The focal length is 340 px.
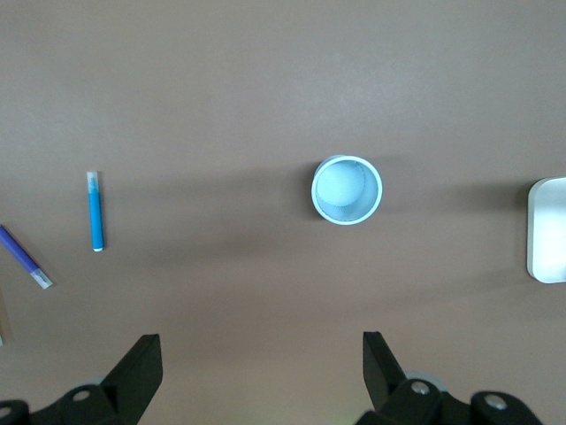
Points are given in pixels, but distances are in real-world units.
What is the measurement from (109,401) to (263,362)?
55.3 centimetres

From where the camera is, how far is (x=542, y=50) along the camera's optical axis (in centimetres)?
47.8

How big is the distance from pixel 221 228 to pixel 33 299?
1.214ft

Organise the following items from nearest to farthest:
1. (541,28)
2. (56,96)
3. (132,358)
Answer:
(132,358) → (541,28) → (56,96)

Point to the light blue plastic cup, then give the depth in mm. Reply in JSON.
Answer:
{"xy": [346, 189], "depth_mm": 530}

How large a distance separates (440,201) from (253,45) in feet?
1.206

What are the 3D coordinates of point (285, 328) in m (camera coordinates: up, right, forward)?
(-0.199, 0.000, 0.596)

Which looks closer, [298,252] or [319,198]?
[319,198]

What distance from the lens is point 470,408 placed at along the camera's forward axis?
99 millimetres

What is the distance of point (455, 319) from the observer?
579 mm

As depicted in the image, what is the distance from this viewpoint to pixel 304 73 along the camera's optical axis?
1.633 ft

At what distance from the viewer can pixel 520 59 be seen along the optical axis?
0.482 m

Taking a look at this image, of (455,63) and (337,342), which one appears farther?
(337,342)

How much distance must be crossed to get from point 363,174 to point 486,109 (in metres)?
0.203

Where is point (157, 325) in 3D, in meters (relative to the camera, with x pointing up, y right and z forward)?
(-0.198, -0.226, 0.604)

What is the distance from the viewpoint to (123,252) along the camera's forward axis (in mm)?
574

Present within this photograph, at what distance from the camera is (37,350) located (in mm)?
626

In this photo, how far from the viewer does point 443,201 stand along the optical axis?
0.533 m
